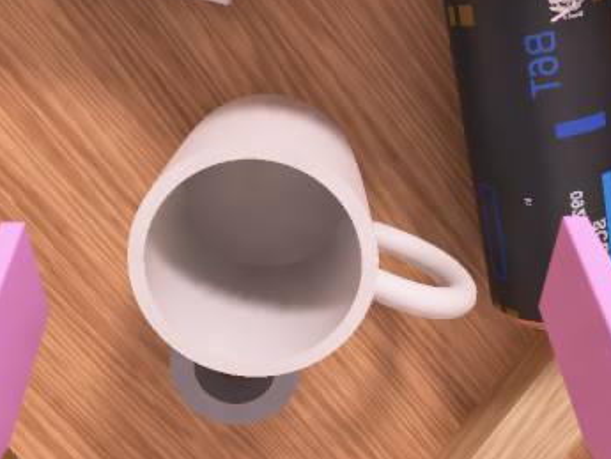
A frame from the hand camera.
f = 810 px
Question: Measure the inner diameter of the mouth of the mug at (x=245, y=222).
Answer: 0.063 metres

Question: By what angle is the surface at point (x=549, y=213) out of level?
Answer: 17°

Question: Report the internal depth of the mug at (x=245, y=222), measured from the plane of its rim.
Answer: 0.075 metres

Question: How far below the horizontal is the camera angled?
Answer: 71°

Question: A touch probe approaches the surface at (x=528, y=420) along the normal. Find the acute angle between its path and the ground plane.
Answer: 90°

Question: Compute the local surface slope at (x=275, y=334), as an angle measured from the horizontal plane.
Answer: 90°

